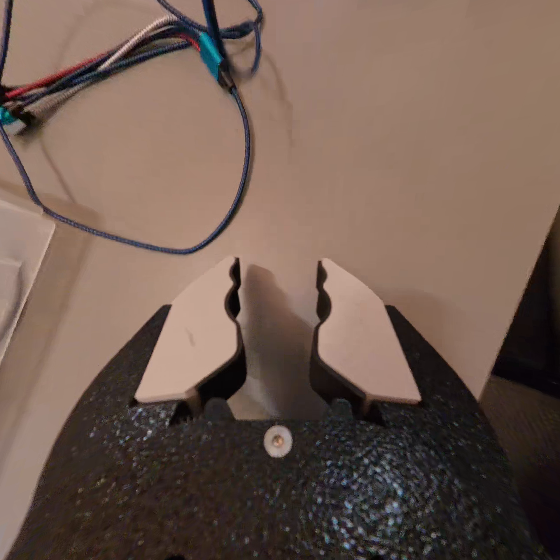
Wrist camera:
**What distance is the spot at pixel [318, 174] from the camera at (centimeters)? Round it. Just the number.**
16

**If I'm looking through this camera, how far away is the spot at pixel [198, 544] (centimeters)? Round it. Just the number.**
4

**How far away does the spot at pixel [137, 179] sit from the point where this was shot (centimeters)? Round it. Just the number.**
17

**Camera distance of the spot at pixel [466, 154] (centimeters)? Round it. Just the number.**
15

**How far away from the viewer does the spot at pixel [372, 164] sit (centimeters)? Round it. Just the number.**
16

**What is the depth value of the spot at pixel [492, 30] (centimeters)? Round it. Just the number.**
16

